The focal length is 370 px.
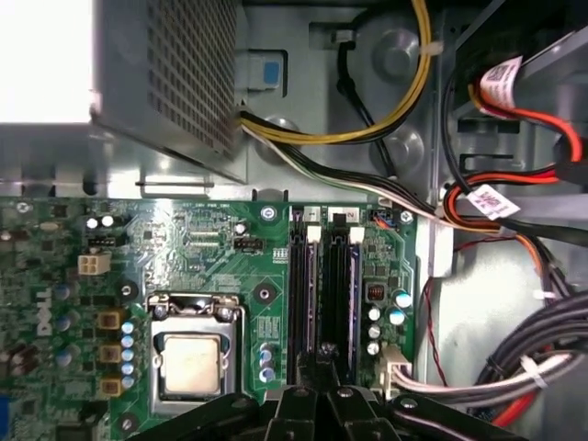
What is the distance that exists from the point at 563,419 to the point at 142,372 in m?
0.246

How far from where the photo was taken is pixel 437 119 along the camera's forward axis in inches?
7.69

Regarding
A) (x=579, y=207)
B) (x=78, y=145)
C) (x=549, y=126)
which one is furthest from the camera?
(x=549, y=126)

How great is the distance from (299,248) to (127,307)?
10.1 cm

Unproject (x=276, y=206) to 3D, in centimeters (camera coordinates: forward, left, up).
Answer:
(19.3, 0.9, 1.0)

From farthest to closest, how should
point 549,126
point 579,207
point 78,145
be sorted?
point 549,126
point 579,207
point 78,145

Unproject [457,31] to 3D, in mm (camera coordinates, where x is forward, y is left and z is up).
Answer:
(191, -87, 103)

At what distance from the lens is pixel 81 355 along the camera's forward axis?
199mm

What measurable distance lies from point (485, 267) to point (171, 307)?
17.7 cm

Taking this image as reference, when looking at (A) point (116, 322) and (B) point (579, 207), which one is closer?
(B) point (579, 207)

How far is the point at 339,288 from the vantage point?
184 millimetres

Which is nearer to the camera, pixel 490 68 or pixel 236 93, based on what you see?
pixel 490 68

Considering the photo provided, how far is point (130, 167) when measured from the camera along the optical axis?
12.1 cm

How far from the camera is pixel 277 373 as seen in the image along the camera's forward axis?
19.6cm

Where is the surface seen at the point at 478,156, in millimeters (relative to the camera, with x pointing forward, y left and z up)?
(196, -100, 37)

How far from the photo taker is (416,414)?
9.4 cm

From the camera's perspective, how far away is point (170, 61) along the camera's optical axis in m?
0.083

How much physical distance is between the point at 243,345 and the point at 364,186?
106mm

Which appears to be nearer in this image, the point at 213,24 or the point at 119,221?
the point at 213,24

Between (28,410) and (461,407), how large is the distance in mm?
224

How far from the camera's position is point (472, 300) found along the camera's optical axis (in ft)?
0.686

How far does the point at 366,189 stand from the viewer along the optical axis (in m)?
0.190

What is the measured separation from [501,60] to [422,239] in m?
0.097
